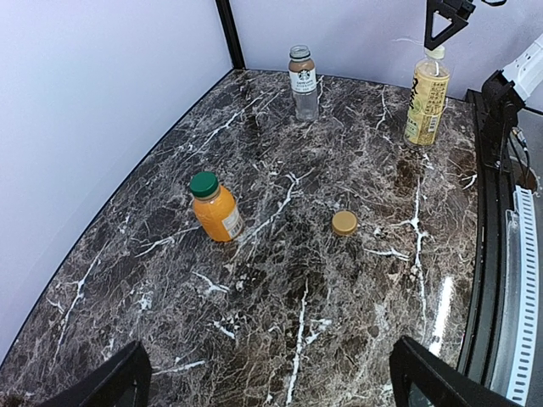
Which of the two, the short orange bottle @ (x=215, y=208) or the tan-brown cap @ (x=344, y=220), is physically smaller?
the tan-brown cap

For the tan-brown cap @ (x=344, y=220) to end up at the dark green cap @ (x=204, y=182), does it shift right or left?
left

Hey, how would you shift the short orange bottle @ (x=215, y=208) so it ends up where the tan-brown cap @ (x=344, y=220) is? Use the camera's left/right, up/down and forward/back.
19.1 cm right, then 2.0 cm down, then 3.3 cm forward

